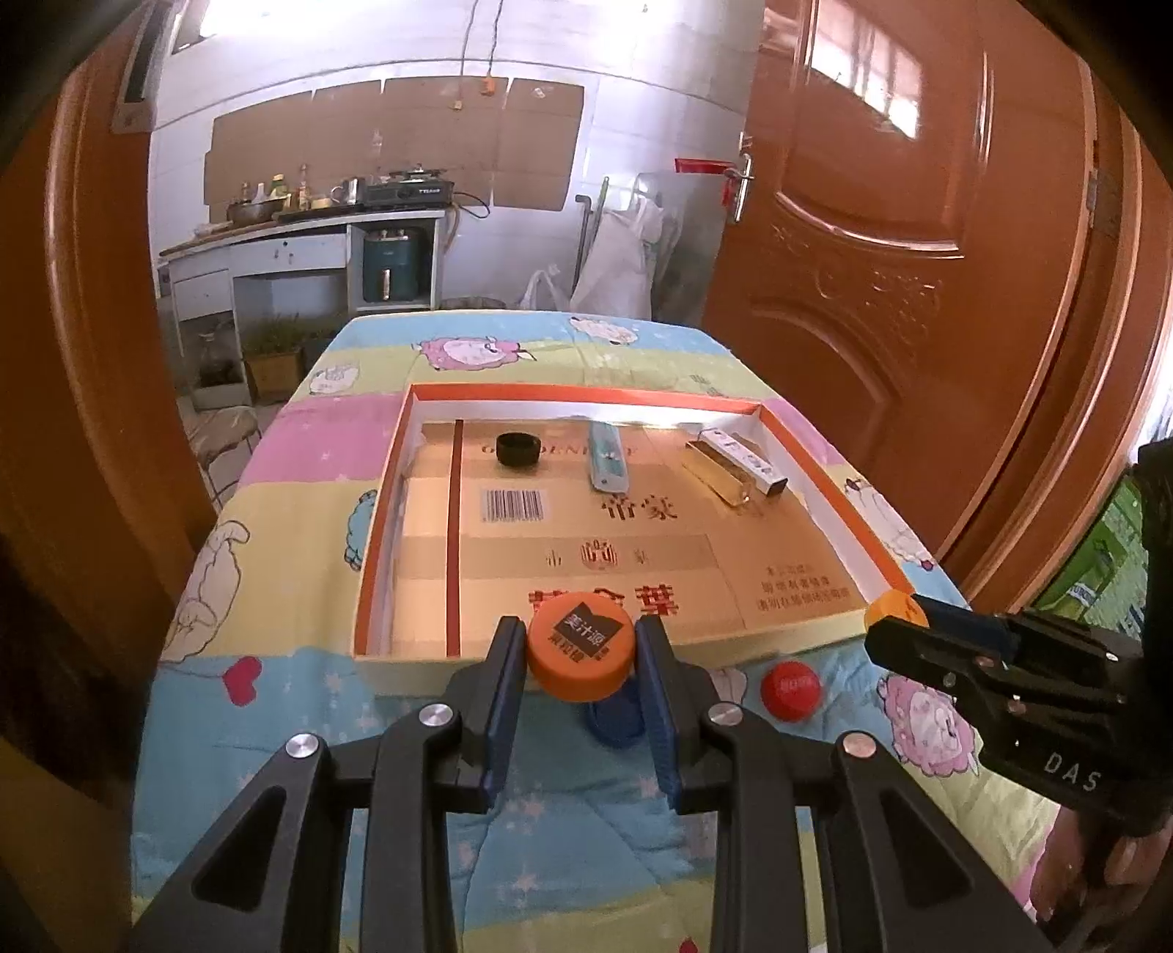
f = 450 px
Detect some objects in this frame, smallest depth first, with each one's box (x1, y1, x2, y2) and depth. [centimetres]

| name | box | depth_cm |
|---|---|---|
| blue bottle cap | [583, 678, 644, 749] | 16.8 |
| red bottle cap | [760, 660, 821, 722] | 18.3 |
| light blue plastic object | [589, 422, 630, 494] | 27.9 |
| black bottle cap | [496, 432, 541, 468] | 28.9 |
| small white box | [699, 428, 787, 496] | 31.4 |
| white desk | [160, 209, 446, 409] | 113.7 |
| black gas stove | [362, 167, 454, 210] | 115.3 |
| white plastic bag | [518, 264, 568, 312] | 122.9 |
| white plastic bag | [569, 196, 663, 320] | 134.7 |

